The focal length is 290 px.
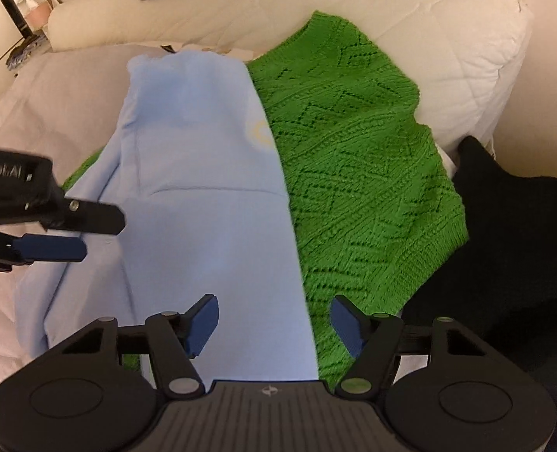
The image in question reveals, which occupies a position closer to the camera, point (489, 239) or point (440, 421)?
point (440, 421)

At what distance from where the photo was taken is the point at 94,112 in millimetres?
369

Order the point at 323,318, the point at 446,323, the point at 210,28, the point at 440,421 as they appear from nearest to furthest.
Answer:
1. the point at 440,421
2. the point at 446,323
3. the point at 323,318
4. the point at 210,28

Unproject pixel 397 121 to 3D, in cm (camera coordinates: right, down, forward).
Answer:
(11.6, -10.3, 25.1)

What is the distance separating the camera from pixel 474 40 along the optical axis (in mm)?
203

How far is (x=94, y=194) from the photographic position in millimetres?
235

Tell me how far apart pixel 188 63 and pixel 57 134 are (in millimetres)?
312

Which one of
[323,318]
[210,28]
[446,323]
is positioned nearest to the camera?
[446,323]

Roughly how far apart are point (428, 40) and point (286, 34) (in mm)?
169

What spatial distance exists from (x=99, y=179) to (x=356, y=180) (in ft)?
0.79

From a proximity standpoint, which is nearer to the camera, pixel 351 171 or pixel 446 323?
pixel 446 323

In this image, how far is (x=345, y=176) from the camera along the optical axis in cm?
23.3

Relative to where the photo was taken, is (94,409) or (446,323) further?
(446,323)

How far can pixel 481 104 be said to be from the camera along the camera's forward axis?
0.26m

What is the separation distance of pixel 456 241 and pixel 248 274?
19.8 centimetres

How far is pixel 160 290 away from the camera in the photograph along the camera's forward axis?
185 millimetres

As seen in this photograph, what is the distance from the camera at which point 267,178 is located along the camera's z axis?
21.7 centimetres

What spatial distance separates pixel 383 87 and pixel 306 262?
0.619 ft

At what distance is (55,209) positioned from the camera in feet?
0.34

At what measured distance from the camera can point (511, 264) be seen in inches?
7.85

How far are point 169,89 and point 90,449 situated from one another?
289mm

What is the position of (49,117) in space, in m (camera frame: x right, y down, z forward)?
(-0.448, -0.220, 0.400)

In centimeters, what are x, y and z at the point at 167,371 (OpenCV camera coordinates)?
(-2.7, 3.5, 6.0)
